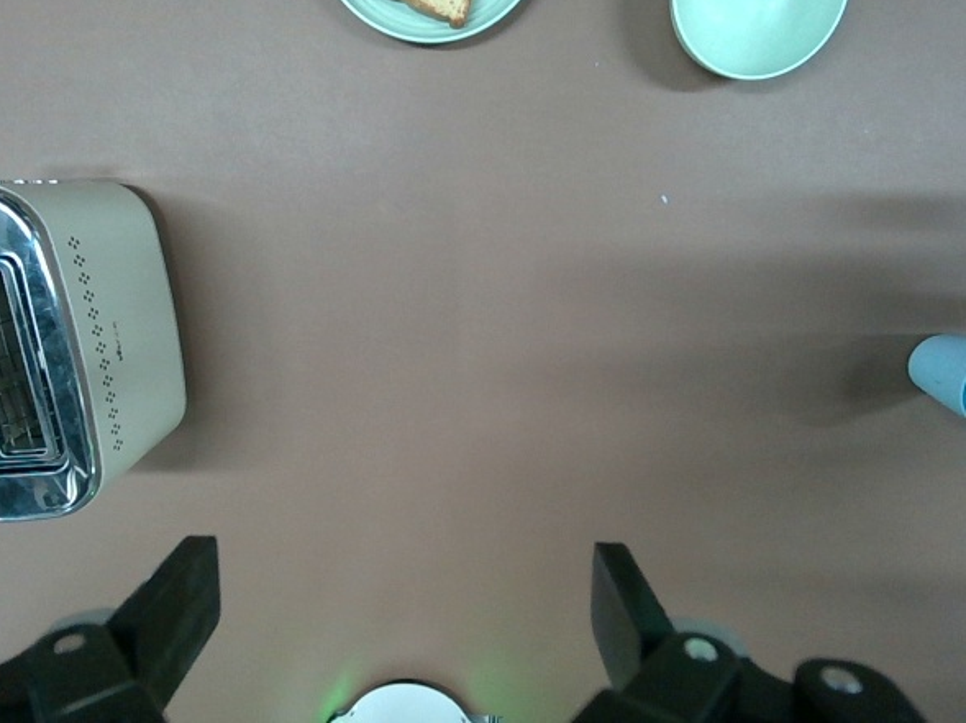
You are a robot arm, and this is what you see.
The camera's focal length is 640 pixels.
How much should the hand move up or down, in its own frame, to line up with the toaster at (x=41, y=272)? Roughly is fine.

3 inches up

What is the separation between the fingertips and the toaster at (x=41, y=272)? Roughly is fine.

roughly 16 inches

